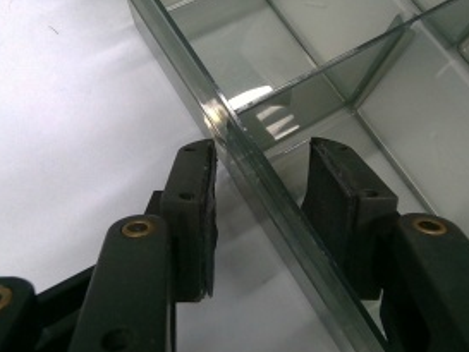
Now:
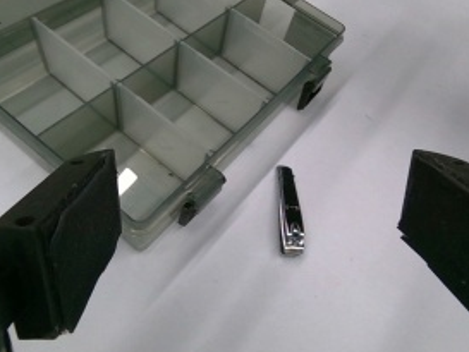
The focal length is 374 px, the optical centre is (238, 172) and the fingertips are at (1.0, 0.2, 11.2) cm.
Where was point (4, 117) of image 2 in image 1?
[168, 38]
